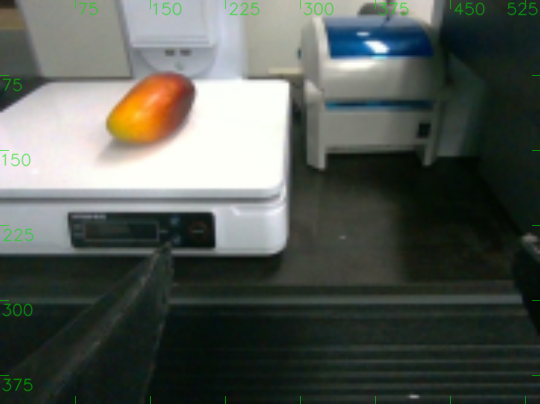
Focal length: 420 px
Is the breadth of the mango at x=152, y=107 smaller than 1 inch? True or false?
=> false
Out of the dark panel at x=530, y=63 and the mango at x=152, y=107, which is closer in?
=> The dark panel is closer.
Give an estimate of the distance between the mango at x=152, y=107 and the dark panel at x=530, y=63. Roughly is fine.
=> 13 inches or so.
